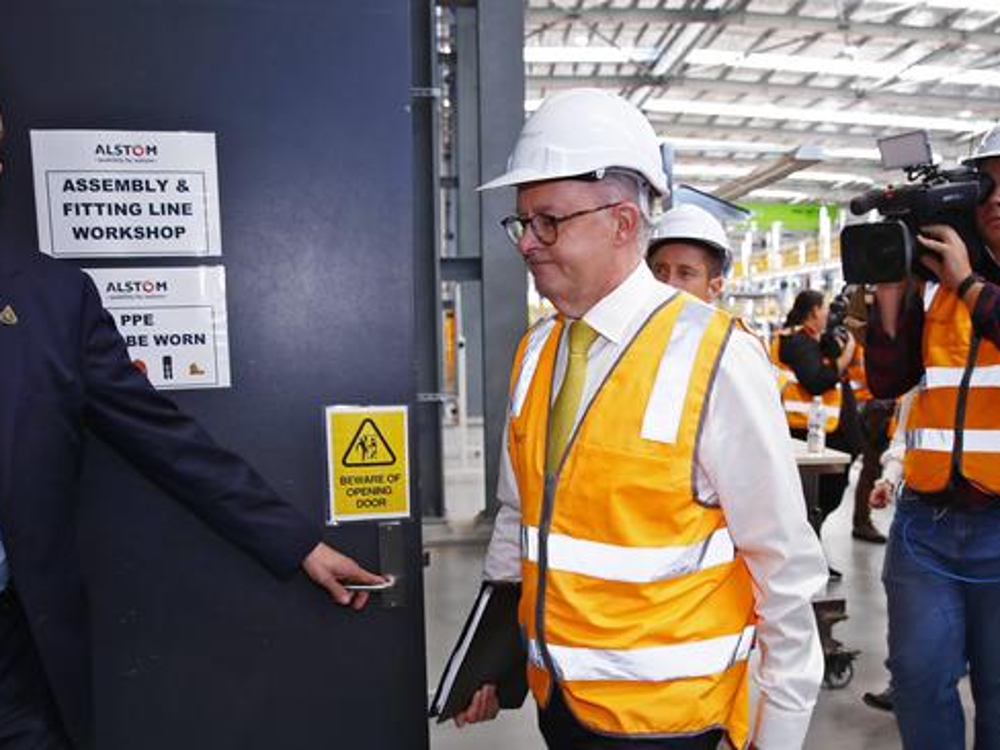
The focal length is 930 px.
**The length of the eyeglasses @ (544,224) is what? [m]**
0.18

